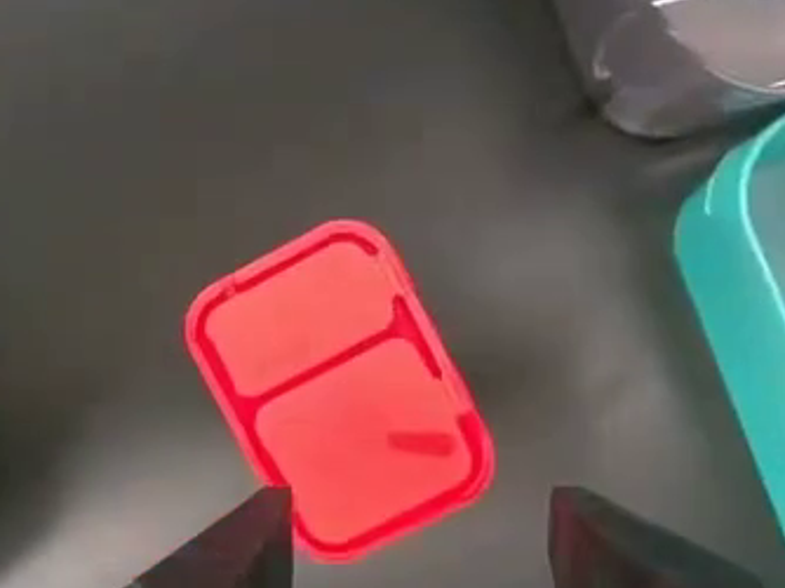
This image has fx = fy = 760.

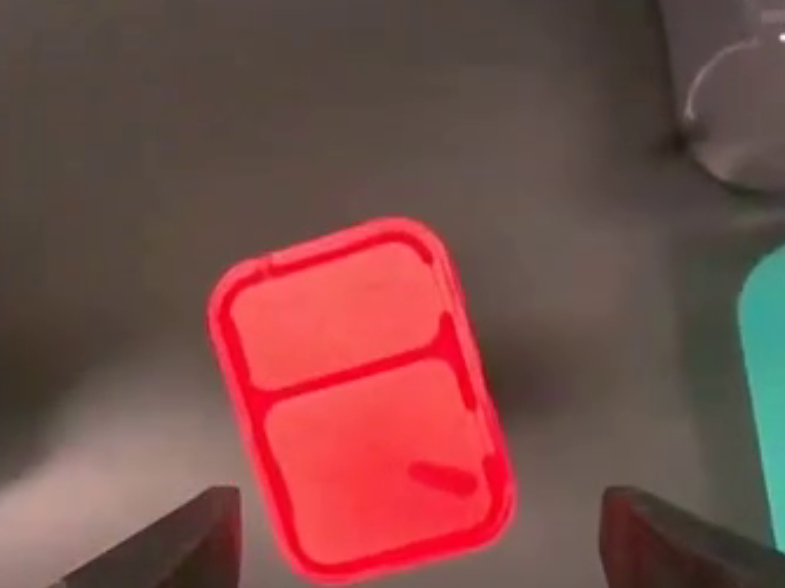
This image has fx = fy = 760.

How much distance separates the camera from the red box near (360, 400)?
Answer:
14.5 cm.
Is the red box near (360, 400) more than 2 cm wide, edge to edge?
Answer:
Yes.
